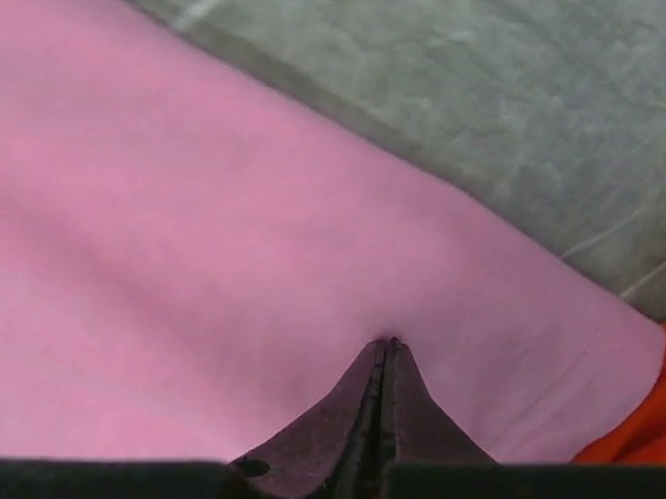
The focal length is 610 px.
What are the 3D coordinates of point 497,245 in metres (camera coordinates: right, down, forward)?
(0.038, -0.001, 0.137)

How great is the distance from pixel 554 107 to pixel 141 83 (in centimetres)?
8.7

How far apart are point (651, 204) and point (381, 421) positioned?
0.095 m

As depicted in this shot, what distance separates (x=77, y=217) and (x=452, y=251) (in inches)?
3.14

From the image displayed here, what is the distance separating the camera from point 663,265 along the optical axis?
0.493ft

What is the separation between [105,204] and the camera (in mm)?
131

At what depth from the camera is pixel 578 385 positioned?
143mm

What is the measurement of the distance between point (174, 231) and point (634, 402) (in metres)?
0.116

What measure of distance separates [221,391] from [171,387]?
0.011 meters

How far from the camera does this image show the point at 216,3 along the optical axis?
123 millimetres

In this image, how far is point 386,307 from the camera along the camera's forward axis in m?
0.141

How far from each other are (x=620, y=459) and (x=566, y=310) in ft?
0.132

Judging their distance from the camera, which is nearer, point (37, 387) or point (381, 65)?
point (381, 65)

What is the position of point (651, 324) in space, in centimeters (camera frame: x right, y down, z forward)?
(8.1, 1.9, 14.5)

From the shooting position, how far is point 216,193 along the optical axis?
5.18 inches

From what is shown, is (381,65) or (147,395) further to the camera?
(147,395)

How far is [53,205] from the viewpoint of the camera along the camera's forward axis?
13.1cm

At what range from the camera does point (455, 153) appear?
0.136m

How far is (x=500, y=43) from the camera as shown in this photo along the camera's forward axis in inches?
5.02

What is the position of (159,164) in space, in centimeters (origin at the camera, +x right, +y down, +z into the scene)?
(-3.5, -1.7, 12.9)
